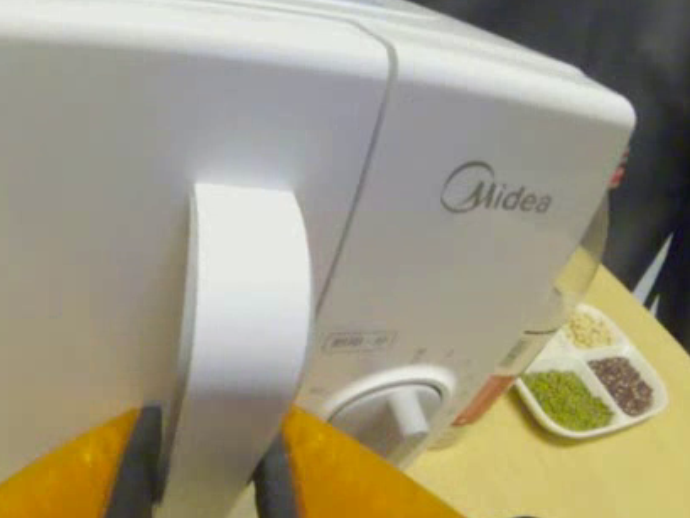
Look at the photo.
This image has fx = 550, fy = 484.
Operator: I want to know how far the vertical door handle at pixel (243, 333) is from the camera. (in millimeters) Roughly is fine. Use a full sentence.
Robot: The distance from the camera to the vertical door handle at pixel (243, 333) comes out to 89 millimeters.
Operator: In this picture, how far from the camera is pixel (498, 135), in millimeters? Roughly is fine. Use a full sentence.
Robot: From the viewpoint of this photo, pixel (498, 135) is 110 millimeters away.
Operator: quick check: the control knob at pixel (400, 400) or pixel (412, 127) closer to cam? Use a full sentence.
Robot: For the control knob at pixel (400, 400) versus pixel (412, 127), closer to the camera is pixel (412, 127).
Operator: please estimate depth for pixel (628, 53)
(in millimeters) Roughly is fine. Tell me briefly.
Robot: The z-distance from the camera to pixel (628, 53) is 746 millimeters.
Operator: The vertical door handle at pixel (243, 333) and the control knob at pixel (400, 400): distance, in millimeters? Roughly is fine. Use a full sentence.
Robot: The control knob at pixel (400, 400) lies at a distance from the vertical door handle at pixel (243, 333) of about 81 millimeters.
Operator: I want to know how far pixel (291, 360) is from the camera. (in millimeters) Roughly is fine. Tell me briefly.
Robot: The image puts pixel (291, 360) at a depth of 94 millimeters.
